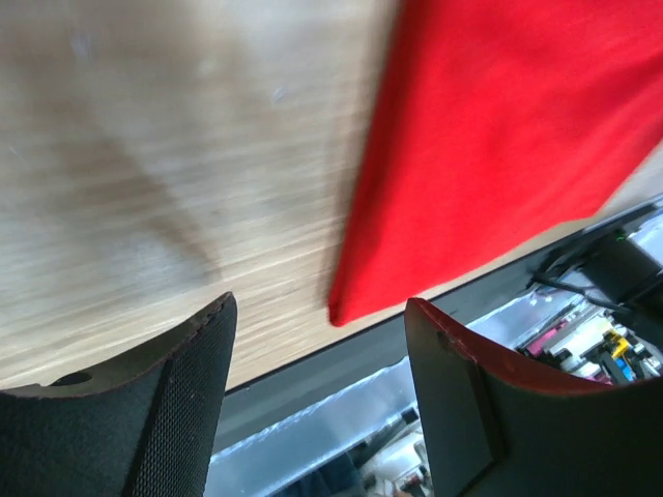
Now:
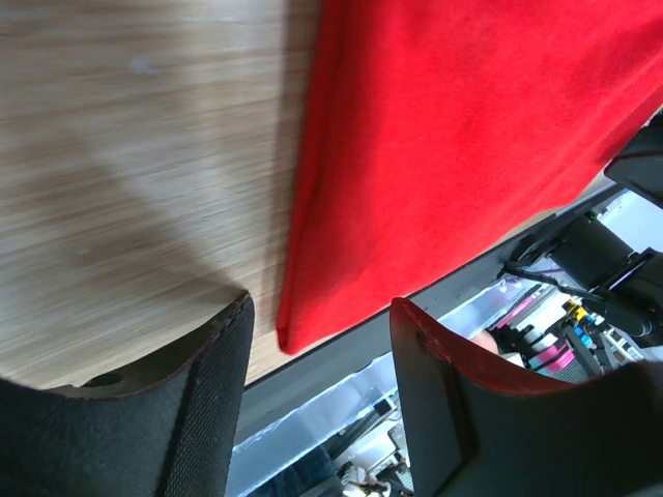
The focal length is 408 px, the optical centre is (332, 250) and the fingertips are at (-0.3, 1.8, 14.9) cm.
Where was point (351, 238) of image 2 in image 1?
[391, 226]
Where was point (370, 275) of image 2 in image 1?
[408, 261]
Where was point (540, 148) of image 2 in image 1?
[555, 159]
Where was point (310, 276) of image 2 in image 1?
[360, 257]
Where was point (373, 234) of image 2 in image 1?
[410, 225]
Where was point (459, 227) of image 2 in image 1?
[484, 225]
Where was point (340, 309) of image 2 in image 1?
[382, 288]
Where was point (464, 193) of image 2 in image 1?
[487, 195]
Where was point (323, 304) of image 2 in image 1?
[370, 284]
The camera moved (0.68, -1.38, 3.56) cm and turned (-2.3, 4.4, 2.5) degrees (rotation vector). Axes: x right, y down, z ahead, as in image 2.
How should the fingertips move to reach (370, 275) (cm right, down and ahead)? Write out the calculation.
Same point in image 1: (408, 261)
Lens distortion: small
Without the rotation = (408, 261) rotated by (2.3, -4.4, -2.5) degrees = (376, 242)
Parallax in y = 242 − 275 = -33 px
Pixels from centre = 242 − 250 = -8 px
Depth = (focal length × move down − pixels from centre × move ahead) ÷ parallax = (408 × (-1.38) − (-8) × 3.56) ÷ (-33) = (-563.04 − (-28.48)) ÷ (-33) = -534.56 ÷ (-33) = 16.2 cm
Right of the camera = (x − centre x) × depth ÷ focal length = (370 − 332) × 16.2 ÷ 408 = 1.5 cm
Down from the camera = (y − centre y) × depth ÷ focal length = (275 − 250) × 16.2 ÷ 408 = 1.0 cm
Offset = (right, down, depth) − fingertips = (1.5, 1.0, 16.2) − (-0.3, 1.8, 14.9) = (1.8, -0.8, 1.3) cm
Would the fingertips close on that exact spot? maybe
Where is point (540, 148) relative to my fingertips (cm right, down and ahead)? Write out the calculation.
Same point in image 1: (555, 159)
Lens distortion: small
Without the rotation = (555, 159) rotated by (2.3, -4.4, -2.5) degrees = (514, 137)
Parallax in x = 514 − 540 = -26 px
Pixels from centre = 514 − 332 = 182 px
Depth = (focal length × move right − pixels from centre × move ahead) ÷ parallax = (408 × 0.68 − 182 × 3.56) ÷ (-26) = (277.44 − 647.92) ÷ (-26) = -370.48 ÷ (-26) = 14.2 cm
Right of the camera = (x − centre x) × depth ÷ focal length = (540 − 332) × 14.2 ÷ 408 = 7.2 cm
Down from the camera = (y − centre y) × depth ÷ focal length = (148 − 250) × 14.2 ÷ 408 = -3.5 cm
Offset = (right, down, depth) − fingertips = (7.2, -3.5, 14.2) − (-0.3, 1.8, 14.9) = (7.5, -5.3, -0.7) cm
Would the fingertips close on that exact spot? no
